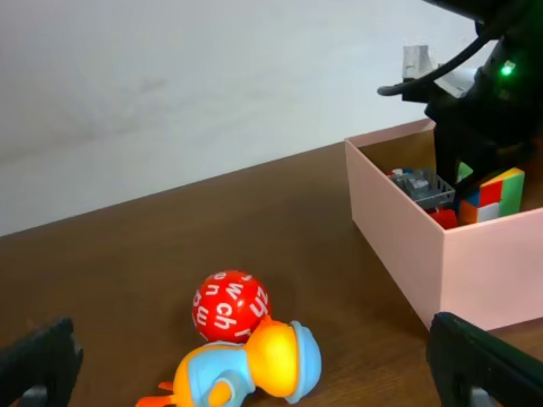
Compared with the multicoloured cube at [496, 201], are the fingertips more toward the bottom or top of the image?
bottom

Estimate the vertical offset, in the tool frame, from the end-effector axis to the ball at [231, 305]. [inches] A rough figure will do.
5 down

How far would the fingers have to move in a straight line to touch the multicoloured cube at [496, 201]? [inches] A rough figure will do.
12

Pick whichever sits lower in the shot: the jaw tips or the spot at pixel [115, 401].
the spot at pixel [115, 401]

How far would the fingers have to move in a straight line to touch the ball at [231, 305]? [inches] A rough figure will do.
8

